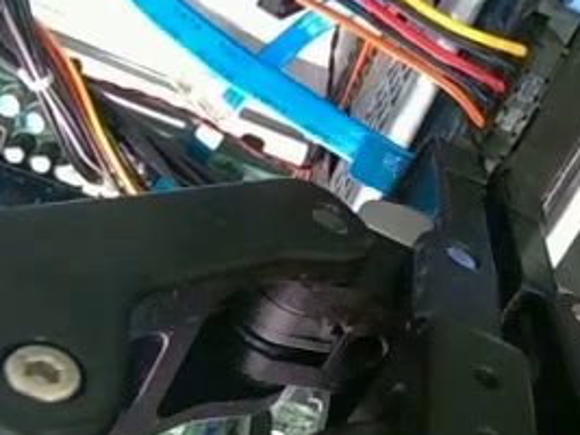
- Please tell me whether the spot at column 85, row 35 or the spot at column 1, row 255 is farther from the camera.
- the spot at column 85, row 35
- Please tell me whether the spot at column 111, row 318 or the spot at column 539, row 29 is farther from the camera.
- the spot at column 539, row 29
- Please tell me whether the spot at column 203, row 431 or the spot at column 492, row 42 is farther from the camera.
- the spot at column 203, row 431
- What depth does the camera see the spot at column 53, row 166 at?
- around 12.6 inches
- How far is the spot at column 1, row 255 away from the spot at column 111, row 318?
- around 0.5 inches
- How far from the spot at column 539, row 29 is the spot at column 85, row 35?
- around 8.2 inches
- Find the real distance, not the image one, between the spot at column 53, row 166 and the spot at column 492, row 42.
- around 8.1 inches
